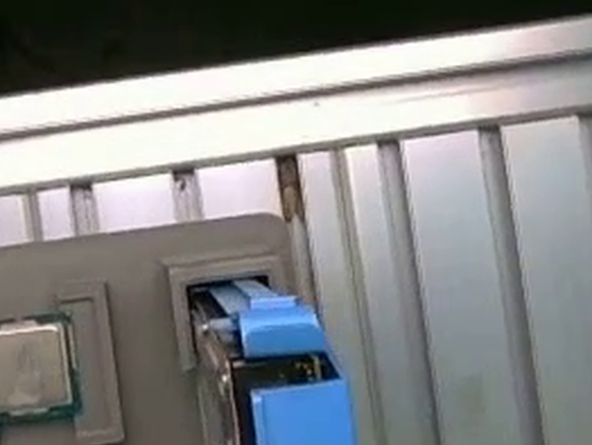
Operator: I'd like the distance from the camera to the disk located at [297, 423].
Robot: 7.4 inches.
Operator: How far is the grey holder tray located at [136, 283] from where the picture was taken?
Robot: 13.0 inches.
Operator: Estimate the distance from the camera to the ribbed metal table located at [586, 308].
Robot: 14.4 inches.
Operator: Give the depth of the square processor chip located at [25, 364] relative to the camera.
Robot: 12.4 inches.
